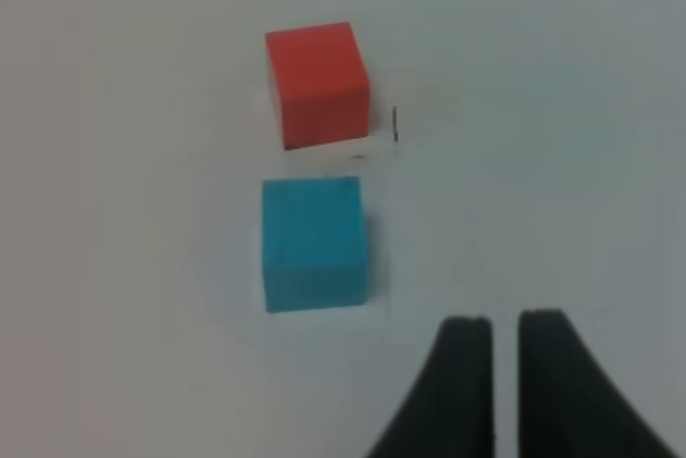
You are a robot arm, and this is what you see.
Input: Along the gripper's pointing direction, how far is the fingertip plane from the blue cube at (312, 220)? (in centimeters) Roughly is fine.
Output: 22
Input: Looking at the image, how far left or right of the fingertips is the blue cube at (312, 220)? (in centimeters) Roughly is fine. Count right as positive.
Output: -6
